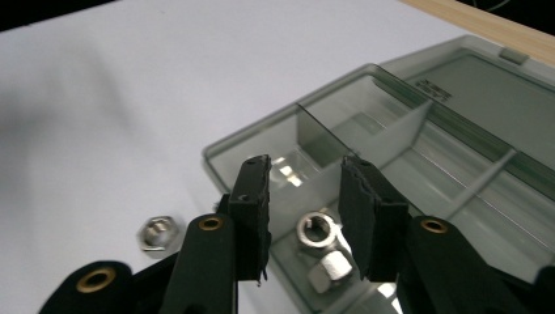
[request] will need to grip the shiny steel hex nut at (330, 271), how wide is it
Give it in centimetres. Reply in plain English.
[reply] A gripper closing on the shiny steel hex nut at (330, 271) needs an opening of about 1.5 centimetres.
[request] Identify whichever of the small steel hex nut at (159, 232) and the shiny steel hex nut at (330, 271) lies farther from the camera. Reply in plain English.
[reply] Measured from the camera, the farther of the small steel hex nut at (159, 232) and the shiny steel hex nut at (330, 271) is the small steel hex nut.
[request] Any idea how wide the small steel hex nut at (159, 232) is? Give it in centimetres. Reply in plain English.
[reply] To fit around the small steel hex nut at (159, 232), the fingers should spread 2.1 centimetres.
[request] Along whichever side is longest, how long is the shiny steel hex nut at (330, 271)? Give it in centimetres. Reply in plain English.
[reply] Judging from the image, the shiny steel hex nut at (330, 271) is about 2.1 centimetres long.
